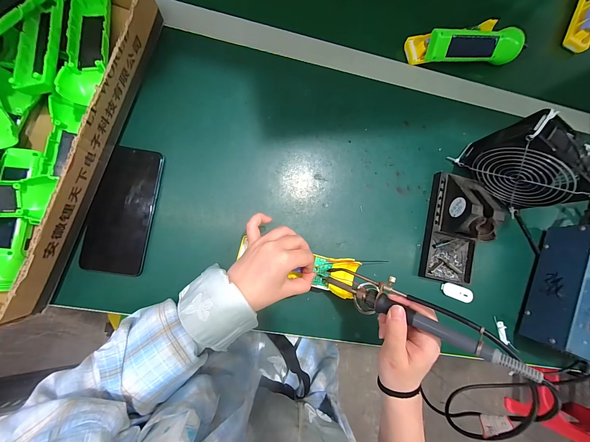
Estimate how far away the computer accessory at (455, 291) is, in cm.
39.1
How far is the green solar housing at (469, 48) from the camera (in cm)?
41.4
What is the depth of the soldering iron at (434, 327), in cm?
26.8
